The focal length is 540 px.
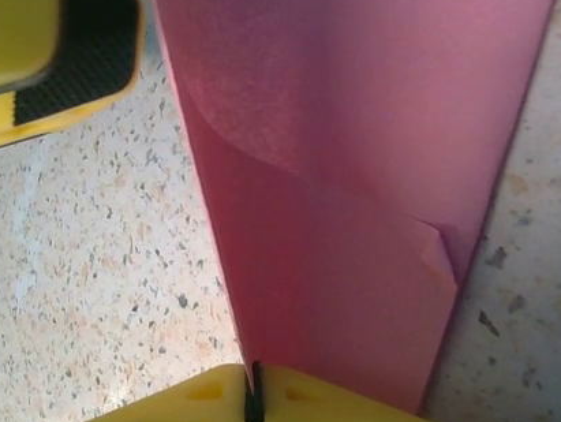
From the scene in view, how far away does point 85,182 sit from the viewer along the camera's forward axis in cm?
17.9

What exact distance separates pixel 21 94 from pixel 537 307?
0.083 metres

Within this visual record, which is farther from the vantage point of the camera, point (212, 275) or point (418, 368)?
point (212, 275)

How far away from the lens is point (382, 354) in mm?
96

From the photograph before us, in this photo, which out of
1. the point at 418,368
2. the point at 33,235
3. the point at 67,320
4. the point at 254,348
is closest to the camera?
the point at 418,368

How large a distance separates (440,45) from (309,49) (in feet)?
0.092

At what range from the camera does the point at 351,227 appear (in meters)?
0.101

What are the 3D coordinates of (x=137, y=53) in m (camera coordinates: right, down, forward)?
(-0.022, -0.024, 0.078)

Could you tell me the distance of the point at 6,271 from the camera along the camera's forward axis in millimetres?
226

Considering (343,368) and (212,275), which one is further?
(212,275)

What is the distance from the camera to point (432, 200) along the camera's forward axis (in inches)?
3.59

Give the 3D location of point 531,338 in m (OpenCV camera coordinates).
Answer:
(0.036, 0.018, 0.080)

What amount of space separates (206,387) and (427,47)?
66mm

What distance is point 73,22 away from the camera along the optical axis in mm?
77

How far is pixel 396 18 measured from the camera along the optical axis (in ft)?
0.313

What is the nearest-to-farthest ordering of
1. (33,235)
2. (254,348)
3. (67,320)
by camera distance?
(254,348) → (67,320) → (33,235)

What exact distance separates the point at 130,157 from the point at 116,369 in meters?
0.064

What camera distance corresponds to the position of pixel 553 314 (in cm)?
7.9

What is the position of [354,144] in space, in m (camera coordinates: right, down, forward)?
(0.014, -0.013, 0.101)

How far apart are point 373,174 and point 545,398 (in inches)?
1.72

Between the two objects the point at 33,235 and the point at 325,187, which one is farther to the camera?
the point at 33,235

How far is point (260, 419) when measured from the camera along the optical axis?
7.5 centimetres

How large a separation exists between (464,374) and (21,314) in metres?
0.184
